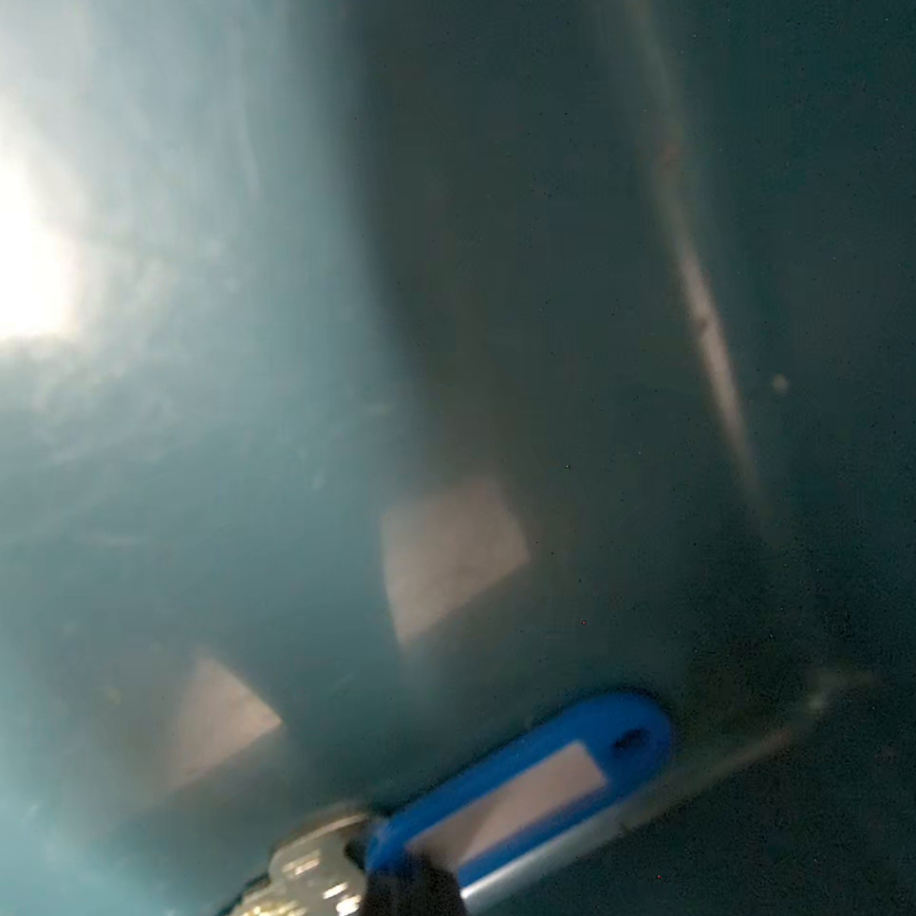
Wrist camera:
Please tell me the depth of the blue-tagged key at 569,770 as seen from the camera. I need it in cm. About 9.3 cm.
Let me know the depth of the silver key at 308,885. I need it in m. About 0.098 m.
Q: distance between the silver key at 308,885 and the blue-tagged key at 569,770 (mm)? About 43 mm.
